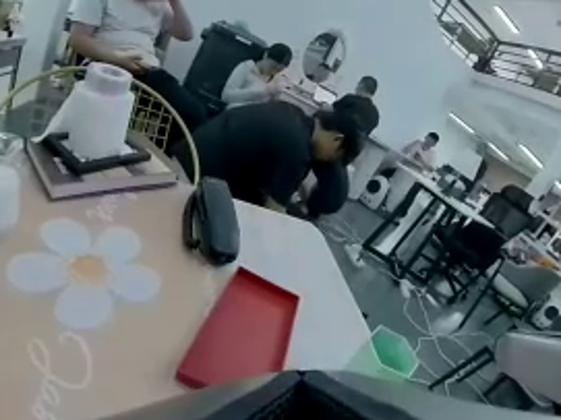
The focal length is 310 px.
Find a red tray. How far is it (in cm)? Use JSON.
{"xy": [245, 332], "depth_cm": 36.0}
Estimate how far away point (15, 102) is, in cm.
176.6
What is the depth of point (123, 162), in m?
0.466
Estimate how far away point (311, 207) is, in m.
2.369
